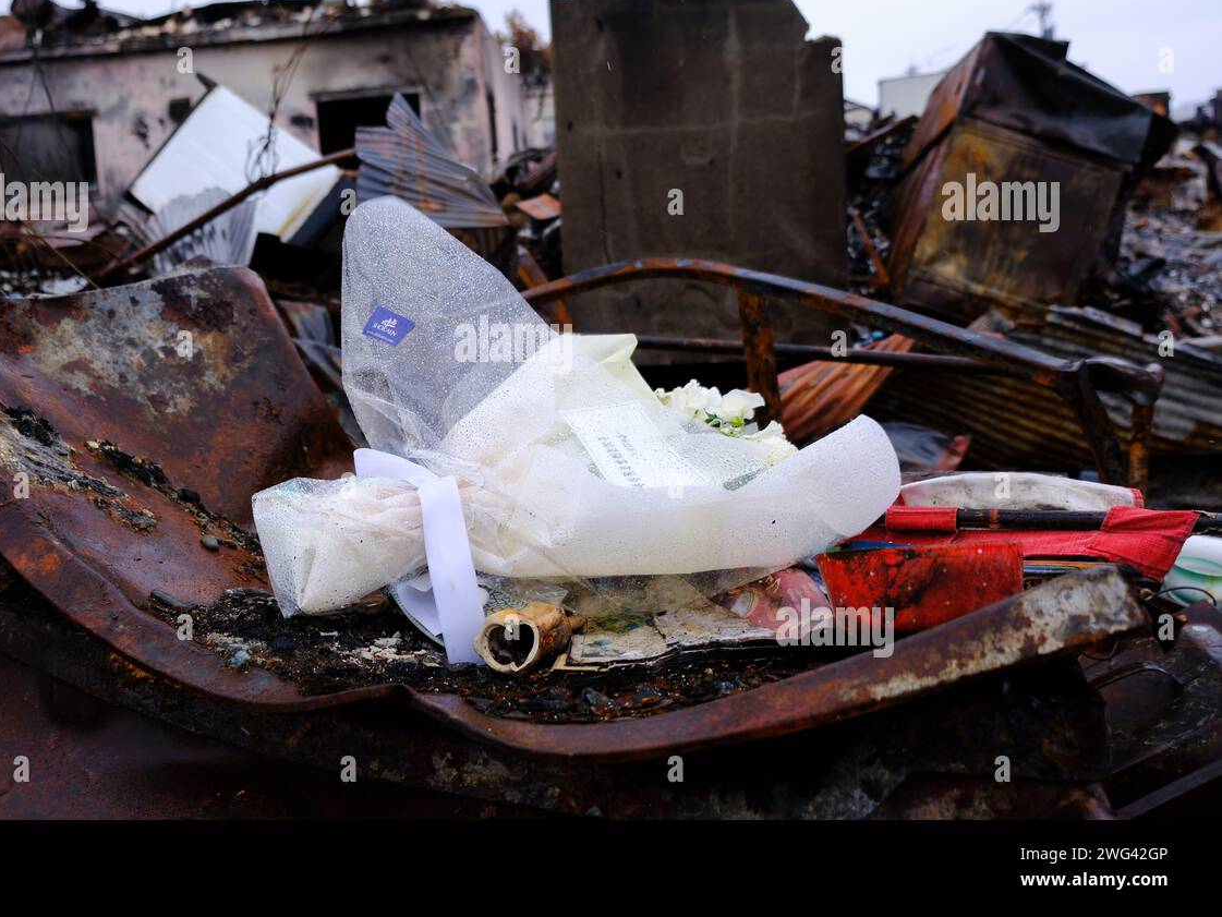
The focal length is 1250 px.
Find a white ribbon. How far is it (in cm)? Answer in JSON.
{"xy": [438, 554], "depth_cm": 82.5}
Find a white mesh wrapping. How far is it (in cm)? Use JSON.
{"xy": [536, 446], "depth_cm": 89.9}
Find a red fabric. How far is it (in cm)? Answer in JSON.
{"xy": [1106, 541], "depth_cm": 82.5}
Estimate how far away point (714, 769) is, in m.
0.713
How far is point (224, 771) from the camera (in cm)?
78.1
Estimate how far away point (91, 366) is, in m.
1.090
